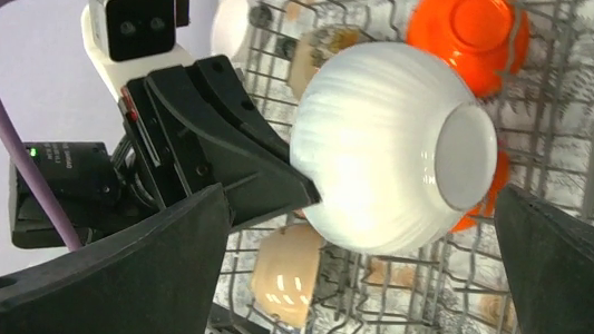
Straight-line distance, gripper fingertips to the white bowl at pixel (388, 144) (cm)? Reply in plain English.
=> That's about 6.9 cm.
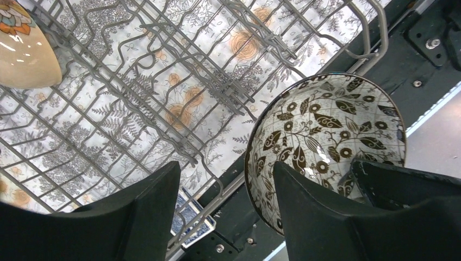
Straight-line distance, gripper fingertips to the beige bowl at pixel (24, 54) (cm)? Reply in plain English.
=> That's about 29.3 cm.
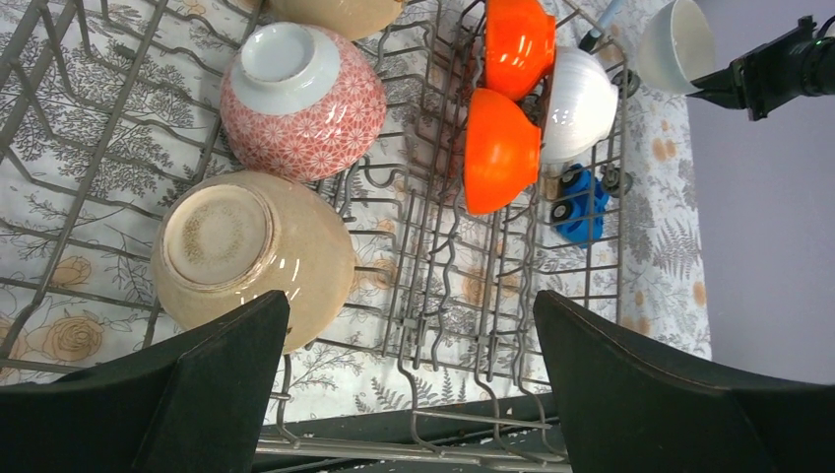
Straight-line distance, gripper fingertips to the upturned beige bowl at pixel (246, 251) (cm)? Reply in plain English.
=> That's about 10.6 cm.
